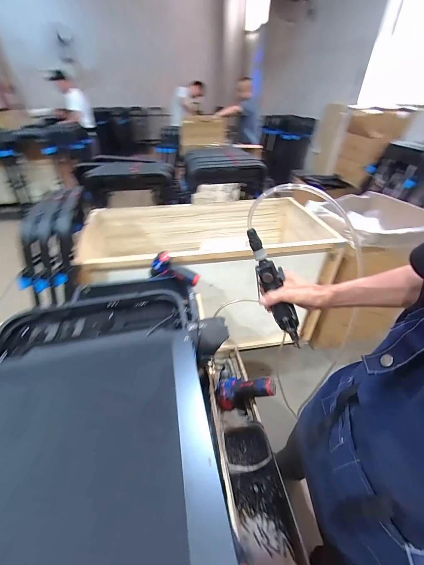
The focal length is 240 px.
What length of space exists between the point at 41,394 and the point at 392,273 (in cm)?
70.6

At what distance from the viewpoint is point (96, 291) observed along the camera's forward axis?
40.01 inches

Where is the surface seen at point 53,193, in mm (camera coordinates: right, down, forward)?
(-722, -403, 1089)

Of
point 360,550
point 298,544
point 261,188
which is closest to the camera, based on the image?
point 360,550

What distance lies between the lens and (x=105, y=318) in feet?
2.294

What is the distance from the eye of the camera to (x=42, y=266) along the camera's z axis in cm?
89.8

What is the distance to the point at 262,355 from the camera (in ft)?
5.197

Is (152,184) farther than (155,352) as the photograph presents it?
Yes

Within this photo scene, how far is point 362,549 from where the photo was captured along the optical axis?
16.56 inches

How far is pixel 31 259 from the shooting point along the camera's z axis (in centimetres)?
88.7

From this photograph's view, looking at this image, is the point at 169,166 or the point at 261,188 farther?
the point at 261,188

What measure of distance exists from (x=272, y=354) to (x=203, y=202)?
1.091 meters

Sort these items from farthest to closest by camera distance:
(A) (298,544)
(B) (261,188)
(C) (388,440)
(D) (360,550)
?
(B) (261,188)
(A) (298,544)
(D) (360,550)
(C) (388,440)

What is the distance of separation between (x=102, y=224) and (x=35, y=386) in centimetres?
119.8

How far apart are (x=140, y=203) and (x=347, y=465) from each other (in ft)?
5.360

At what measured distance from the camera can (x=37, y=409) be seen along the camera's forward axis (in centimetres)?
45.2

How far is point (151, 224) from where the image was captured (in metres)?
1.545

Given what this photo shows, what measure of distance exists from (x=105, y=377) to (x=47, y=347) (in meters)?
0.184

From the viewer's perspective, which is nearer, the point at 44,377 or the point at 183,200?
the point at 44,377

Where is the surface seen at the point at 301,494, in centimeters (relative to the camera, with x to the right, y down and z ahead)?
(35.2, 83.8, 94.7)

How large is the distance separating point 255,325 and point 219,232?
691mm

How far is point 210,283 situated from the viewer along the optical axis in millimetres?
1198

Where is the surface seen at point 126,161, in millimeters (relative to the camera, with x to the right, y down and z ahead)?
(-541, -762, 1513)
